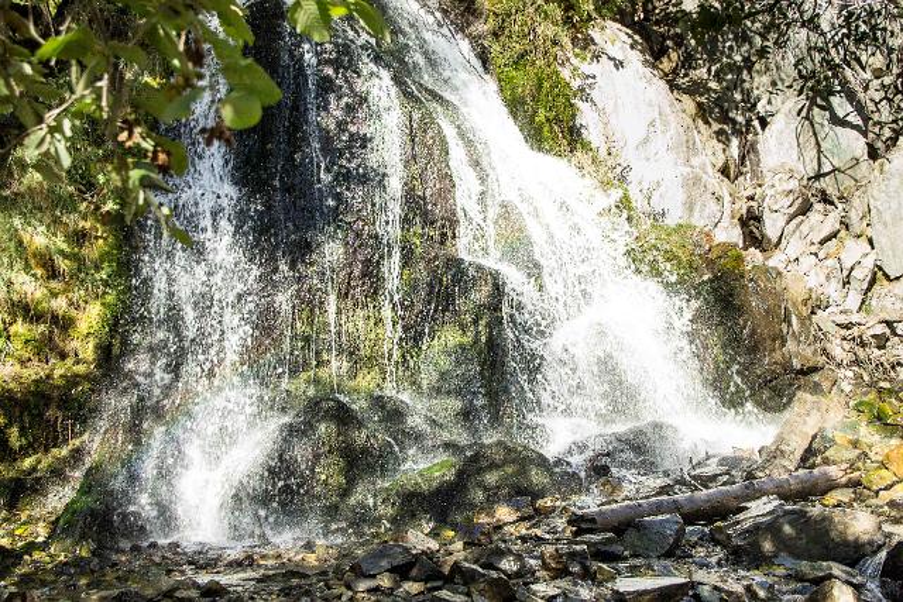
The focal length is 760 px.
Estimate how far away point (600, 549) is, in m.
4.762
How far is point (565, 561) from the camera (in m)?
4.504
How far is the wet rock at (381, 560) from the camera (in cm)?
441.0
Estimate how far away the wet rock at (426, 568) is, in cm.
428.9
